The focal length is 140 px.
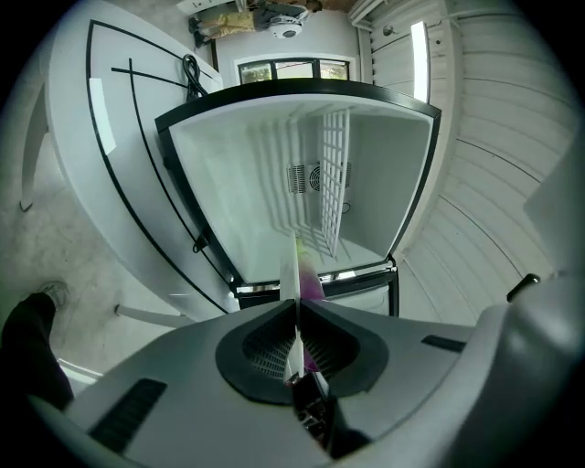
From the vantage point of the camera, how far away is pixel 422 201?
1.426 metres

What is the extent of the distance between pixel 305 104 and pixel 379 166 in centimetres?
25.5

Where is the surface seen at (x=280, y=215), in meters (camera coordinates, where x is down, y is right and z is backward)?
(-0.058, -0.053, -0.491)

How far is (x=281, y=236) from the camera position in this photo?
19.39 inches

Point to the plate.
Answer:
[291,273]

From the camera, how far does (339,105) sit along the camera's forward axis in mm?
166

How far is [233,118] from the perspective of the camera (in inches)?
6.72

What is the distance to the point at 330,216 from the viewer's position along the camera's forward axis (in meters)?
0.368

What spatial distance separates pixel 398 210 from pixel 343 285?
239 millimetres

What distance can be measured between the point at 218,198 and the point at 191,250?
0.122 metres

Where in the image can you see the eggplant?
[314, 285]

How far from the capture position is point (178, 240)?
0.680 feet

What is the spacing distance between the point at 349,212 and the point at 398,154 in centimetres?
28.8

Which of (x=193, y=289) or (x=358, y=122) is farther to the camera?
(x=358, y=122)

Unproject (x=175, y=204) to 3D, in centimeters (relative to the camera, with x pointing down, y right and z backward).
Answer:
(-4.9, -21.6, -20.1)

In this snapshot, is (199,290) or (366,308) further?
(366,308)

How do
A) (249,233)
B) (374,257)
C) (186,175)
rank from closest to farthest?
1. (186,175)
2. (374,257)
3. (249,233)

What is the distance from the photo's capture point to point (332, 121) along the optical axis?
0.231 meters

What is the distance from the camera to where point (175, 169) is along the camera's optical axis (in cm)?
16.6
